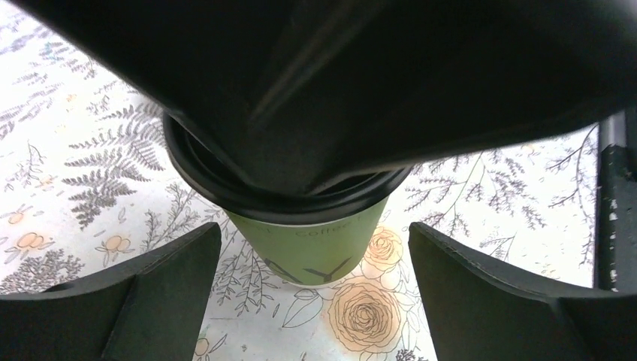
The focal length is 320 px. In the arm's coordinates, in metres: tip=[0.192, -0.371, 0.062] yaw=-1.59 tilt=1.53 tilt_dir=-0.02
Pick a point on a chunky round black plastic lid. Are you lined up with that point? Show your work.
Chunky round black plastic lid: pixel (359, 192)
Where the gripper would land if it went straight down: (319, 270)
Error right in the picture ~ 0.015 m
Error up in the picture ~ -0.024 m (measured in the arm's xy plane; from this camera angle, the point appears above the landing spot)
Picture right, in the arm's axes = (cos(yaw), sin(yaw)) = (cos(-1.59), sin(-1.59)) = (-0.019, -1.000)
Picture up, in the arm's axes = (-sin(yaw), cos(yaw)) = (1.000, -0.019)
Move = error right * picture right + error up * picture up = 0.015 * (-0.019, -1.000) + (-0.024) * (1.000, -0.019) = (-0.024, -0.015) m
Target = tip + move = (0.192, -0.371) + (-0.024, -0.015) = (0.168, -0.386) m
Distance to move = sqrt((-0.024)**2 + (-0.015)**2) = 0.028 m
Lined up (within 0.02 m)? 0.028 >= 0.02, so no
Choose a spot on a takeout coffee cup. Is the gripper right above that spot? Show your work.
Takeout coffee cup: pixel (308, 232)
Where the gripper would land if it went straight down: (319, 270)
Error right in the picture ~ 0.000 m
Error up in the picture ~ -0.027 m (measured in the arm's xy plane; from this camera angle, the point appears above the landing spot)
Picture right, in the arm's axes = (cos(yaw), sin(yaw)) = (cos(-1.59), sin(-1.59)) = (-0.019, -1.000)
Picture up, in the arm's axes = (-sin(yaw), cos(yaw)) = (1.000, -0.019)
Move = error right * picture right + error up * picture up = 0.000 * (-0.019, -1.000) + (-0.027) * (1.000, -0.019) = (-0.027, 0.001) m
Target = tip + move = (0.192, -0.371) + (-0.027, 0.001) = (0.165, -0.370) m
Distance to move = sqrt((-0.027)**2 + 0.001**2) = 0.027 m
Lined up (within 0.02 m)? 0.027 >= 0.02, so no
